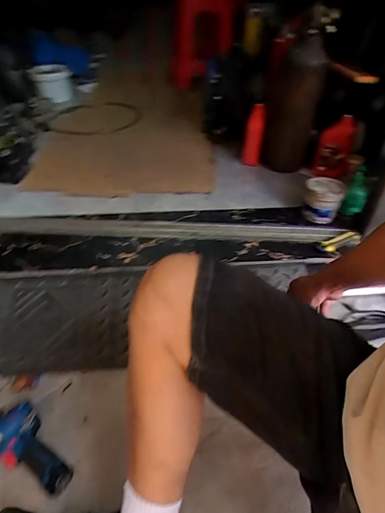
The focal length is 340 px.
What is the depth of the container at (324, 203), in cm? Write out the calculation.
Opposite edges: (324, 177), (324, 224)
Physical size ~ 15.1 cm
Size in pixels = 224 - 177 = 47 px
Depth = focal length * physical size / size in pixels = 340 * 15.1 / 47 = 109.2 cm
